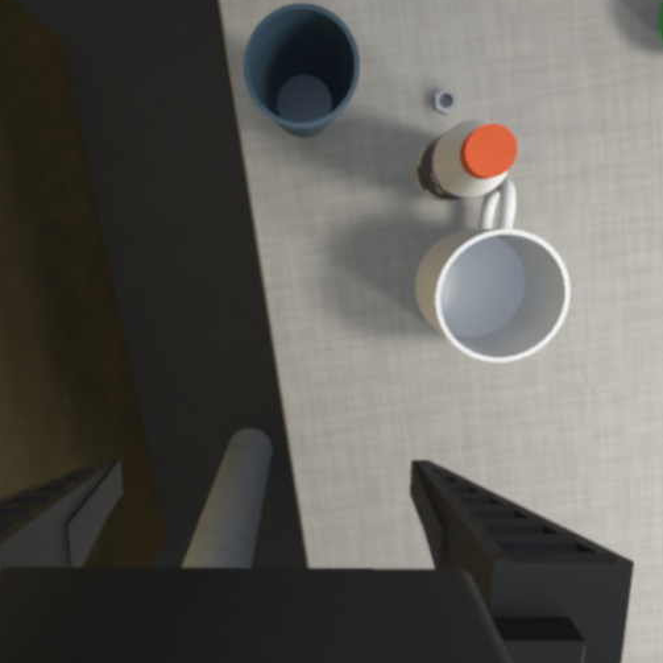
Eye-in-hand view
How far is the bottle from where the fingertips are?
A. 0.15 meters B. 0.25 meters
B
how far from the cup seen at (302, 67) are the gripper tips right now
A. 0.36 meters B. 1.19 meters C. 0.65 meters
A
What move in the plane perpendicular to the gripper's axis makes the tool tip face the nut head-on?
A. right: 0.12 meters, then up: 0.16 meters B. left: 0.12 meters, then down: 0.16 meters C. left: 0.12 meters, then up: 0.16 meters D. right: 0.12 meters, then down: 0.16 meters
A
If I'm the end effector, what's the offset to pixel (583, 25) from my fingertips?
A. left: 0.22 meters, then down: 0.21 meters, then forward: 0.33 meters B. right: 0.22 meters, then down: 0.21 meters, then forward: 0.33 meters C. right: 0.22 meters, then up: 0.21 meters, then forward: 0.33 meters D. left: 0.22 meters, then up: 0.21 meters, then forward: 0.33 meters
C
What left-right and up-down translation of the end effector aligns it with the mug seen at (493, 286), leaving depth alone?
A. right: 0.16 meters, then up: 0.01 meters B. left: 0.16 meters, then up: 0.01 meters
A
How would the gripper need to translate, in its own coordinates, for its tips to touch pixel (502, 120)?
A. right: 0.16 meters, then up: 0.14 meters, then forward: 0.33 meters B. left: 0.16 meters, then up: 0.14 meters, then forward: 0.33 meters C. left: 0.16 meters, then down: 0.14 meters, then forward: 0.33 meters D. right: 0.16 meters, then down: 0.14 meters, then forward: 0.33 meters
A
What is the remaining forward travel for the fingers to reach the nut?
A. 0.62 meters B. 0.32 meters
B
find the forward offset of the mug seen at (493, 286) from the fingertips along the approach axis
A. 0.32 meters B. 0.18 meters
A
